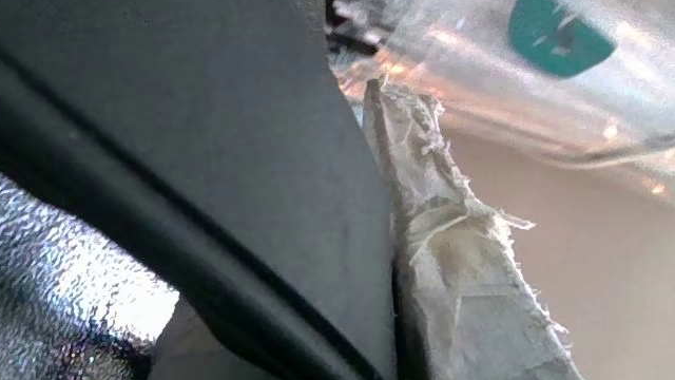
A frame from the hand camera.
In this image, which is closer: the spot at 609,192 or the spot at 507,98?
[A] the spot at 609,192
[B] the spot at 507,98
[B]
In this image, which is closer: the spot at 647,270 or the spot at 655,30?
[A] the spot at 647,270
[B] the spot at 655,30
[B]
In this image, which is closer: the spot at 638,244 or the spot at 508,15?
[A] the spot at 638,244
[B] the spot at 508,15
[B]
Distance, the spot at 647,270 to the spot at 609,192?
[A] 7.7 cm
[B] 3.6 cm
[A]
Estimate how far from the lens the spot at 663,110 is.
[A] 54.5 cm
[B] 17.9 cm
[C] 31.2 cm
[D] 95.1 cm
[A]
